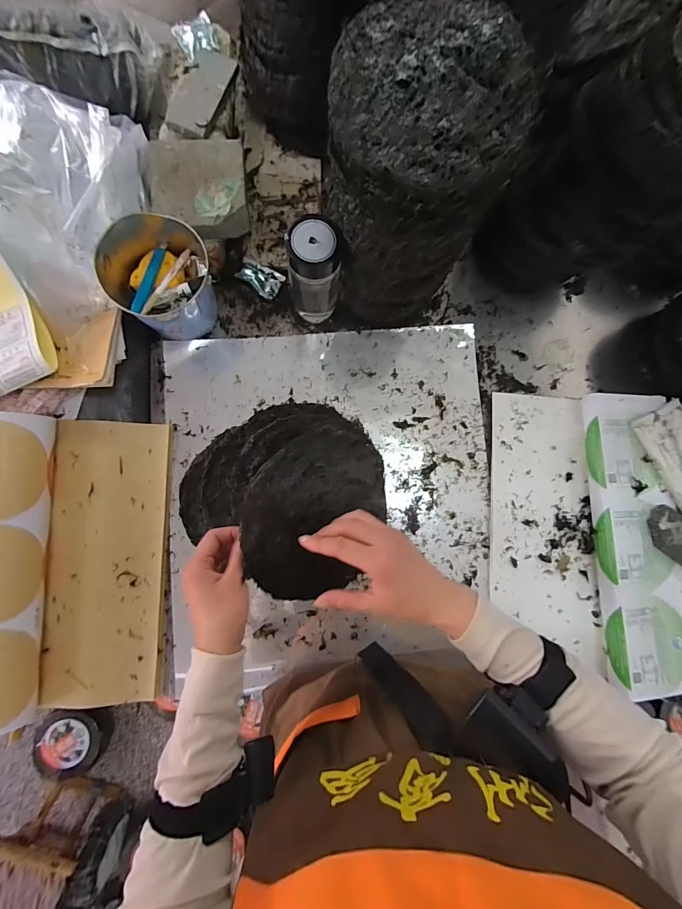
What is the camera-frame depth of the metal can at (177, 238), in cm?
58.5
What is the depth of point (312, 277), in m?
0.541
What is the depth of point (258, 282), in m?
0.651
